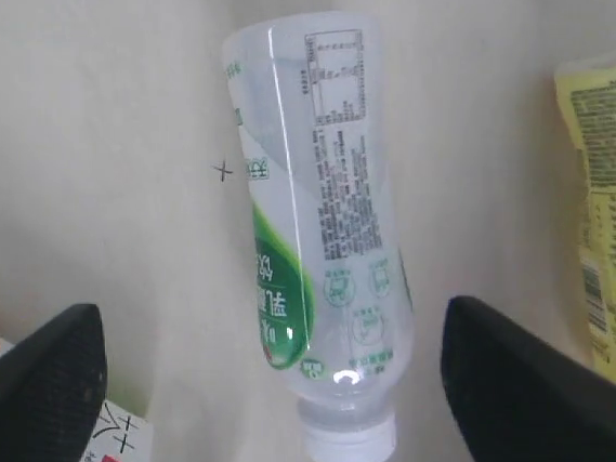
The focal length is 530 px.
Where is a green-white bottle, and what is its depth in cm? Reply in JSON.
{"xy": [319, 224], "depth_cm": 18.7}
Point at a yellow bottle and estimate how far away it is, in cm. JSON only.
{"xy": [597, 254], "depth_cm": 24.5}
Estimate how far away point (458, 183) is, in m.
0.272
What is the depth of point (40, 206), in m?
0.246
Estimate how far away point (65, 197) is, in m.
0.247
